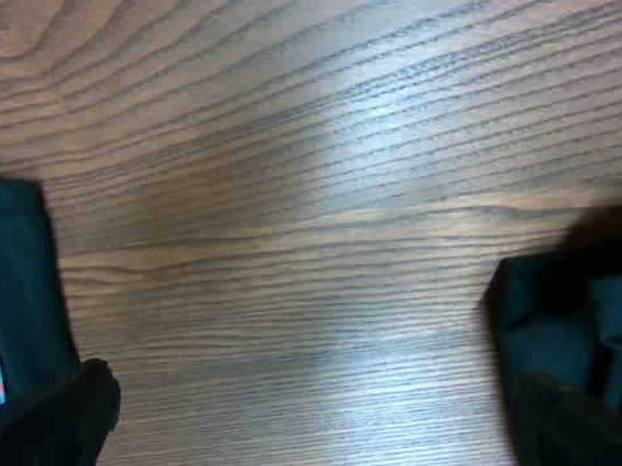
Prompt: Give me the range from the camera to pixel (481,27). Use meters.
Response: I'd say 0.194 meters.

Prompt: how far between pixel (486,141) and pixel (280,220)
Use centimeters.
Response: My estimate is 10.9 centimeters.

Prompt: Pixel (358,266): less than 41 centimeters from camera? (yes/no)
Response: yes

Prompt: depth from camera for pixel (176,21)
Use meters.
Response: The camera is 0.193 meters from pixel (176,21).

